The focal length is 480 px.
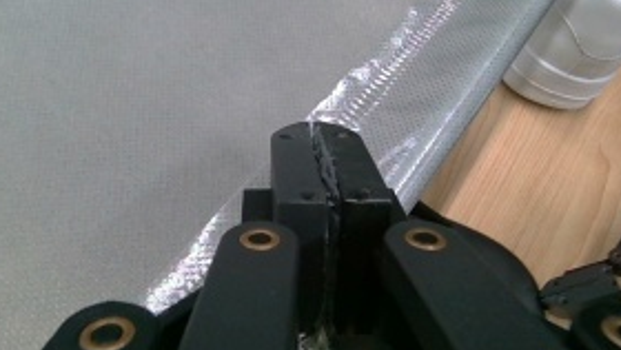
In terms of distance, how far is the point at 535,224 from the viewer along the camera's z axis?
35.2 centimetres

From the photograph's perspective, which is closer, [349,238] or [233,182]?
[349,238]

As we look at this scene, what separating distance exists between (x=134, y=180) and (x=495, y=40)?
109mm

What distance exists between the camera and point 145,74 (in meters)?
0.138

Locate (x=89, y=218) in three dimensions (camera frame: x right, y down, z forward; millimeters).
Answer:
(-52, 10, 109)

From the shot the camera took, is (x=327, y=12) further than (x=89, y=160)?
Yes

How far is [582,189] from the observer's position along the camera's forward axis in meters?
0.373

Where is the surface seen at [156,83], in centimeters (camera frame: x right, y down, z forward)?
(-4.5, -2.7, 13.7)

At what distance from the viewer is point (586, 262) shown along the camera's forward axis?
0.346 metres

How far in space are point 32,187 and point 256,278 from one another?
74 millimetres

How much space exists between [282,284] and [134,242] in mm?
57

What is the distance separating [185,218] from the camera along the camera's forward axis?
115 mm

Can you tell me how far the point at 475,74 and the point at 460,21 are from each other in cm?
2.2

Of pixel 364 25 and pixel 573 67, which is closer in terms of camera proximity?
pixel 364 25

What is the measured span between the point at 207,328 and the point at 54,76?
0.344ft

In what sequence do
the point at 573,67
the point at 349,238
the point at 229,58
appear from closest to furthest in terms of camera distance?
the point at 349,238 → the point at 229,58 → the point at 573,67

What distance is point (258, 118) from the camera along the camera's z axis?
136 mm

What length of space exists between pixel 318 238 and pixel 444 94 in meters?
0.063

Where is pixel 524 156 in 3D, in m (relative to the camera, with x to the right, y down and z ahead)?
(0.159, -0.015, 0.377)

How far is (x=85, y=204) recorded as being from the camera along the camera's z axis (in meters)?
0.111

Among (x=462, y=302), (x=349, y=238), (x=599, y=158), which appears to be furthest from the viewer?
(x=599, y=158)

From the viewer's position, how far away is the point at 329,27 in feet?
0.522

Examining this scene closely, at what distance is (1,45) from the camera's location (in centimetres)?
13.0
